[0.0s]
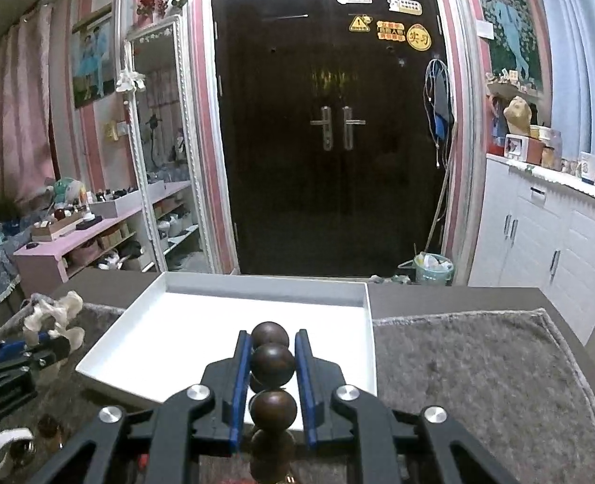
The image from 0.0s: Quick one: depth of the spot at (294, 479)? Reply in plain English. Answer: Close to 7.2 inches.
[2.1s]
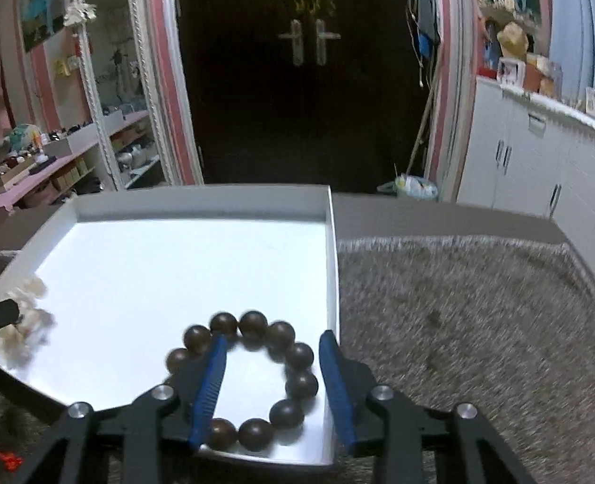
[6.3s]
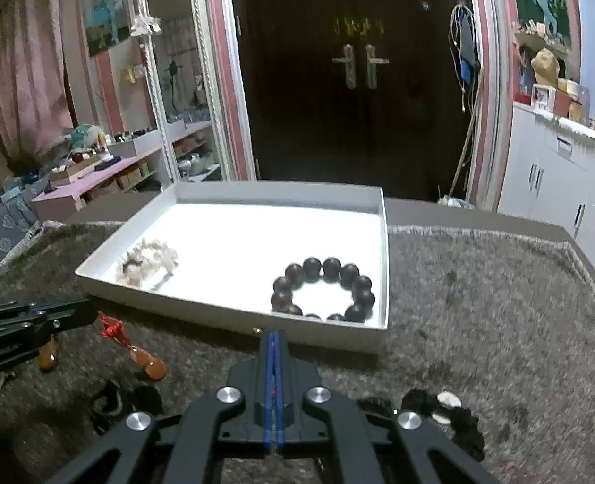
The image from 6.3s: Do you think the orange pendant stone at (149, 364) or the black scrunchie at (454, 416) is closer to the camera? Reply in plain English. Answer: Looks like the black scrunchie.
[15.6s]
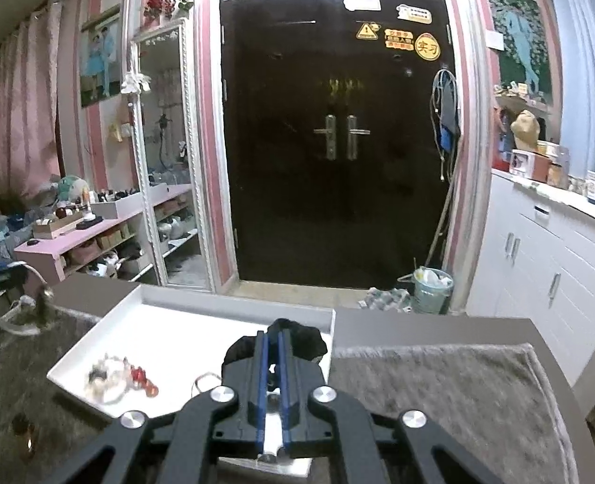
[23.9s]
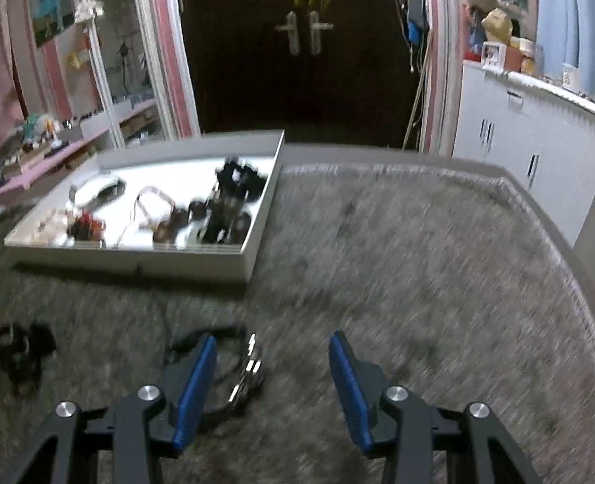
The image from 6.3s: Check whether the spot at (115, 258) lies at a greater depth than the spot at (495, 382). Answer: Yes
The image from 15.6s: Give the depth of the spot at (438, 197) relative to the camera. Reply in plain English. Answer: Estimated at 65.7 inches.
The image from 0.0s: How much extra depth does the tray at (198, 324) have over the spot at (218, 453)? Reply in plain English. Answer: Estimated 12.7 inches.
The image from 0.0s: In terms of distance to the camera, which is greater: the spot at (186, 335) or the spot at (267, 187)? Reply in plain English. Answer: Farther: the spot at (267, 187)
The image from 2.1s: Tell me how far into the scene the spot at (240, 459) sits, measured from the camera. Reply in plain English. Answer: That's 4.0 inches.
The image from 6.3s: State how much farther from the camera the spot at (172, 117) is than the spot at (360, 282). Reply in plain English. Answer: The gap is 56.1 inches.
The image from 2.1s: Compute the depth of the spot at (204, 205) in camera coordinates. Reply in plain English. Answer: Around 11.8 inches.
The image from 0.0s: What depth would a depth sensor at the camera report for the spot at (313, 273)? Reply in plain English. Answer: I'd say 81.2 inches.
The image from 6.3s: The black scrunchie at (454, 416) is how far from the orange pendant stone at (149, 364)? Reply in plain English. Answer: Best guess: 9.1 inches.
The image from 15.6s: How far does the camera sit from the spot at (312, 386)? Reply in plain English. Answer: The depth is 3.3 inches.
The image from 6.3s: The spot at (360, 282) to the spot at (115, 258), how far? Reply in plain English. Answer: 12.0 inches or so.
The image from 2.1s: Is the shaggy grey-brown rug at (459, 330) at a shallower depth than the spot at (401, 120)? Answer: Yes
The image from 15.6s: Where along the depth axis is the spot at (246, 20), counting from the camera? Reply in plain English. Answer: Looks like 57.1 inches.
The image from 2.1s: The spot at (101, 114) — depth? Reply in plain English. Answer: 49.0 inches from the camera.
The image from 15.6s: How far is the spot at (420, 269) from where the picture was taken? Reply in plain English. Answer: Close to 66.7 inches.
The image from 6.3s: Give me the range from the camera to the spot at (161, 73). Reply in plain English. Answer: It's roughly 60.8 inches from the lens.
